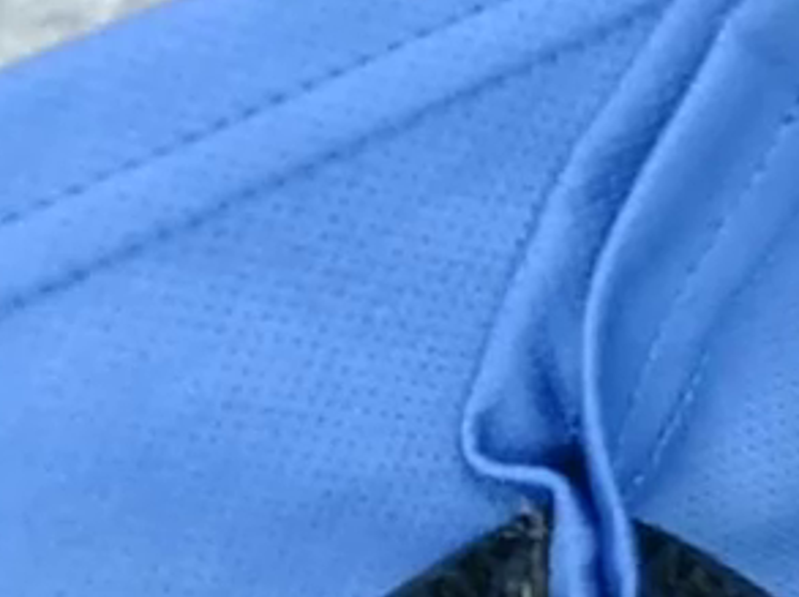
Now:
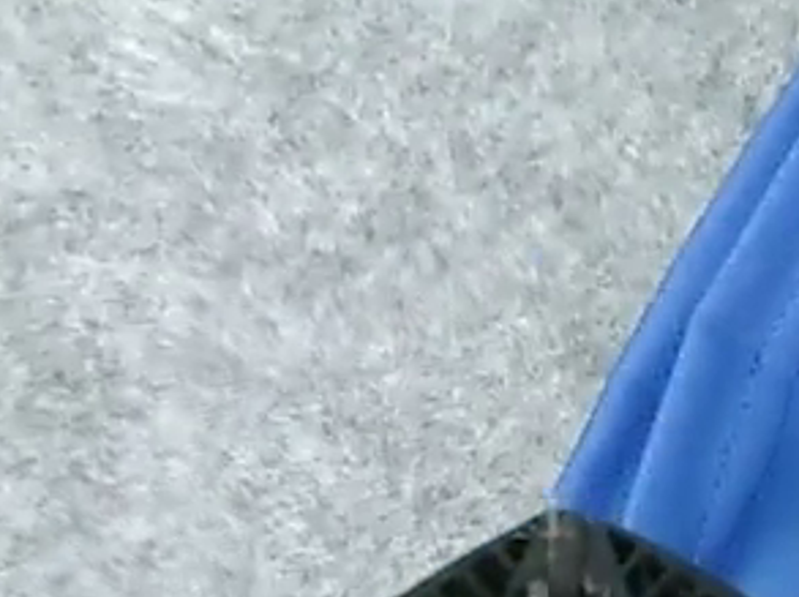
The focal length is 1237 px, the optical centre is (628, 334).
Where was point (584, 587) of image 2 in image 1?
moved
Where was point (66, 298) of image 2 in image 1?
out of view
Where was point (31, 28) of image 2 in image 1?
out of view
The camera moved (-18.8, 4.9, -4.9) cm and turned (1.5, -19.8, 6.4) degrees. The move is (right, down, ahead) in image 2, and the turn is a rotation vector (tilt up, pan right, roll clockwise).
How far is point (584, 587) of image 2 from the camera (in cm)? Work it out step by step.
In image 1: it moved, so can't triangulate
Estimated depth: about 12.1 cm
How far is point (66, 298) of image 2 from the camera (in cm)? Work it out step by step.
In image 1: out of view, so can't triangulate
Estimated depth: about 17.7 cm
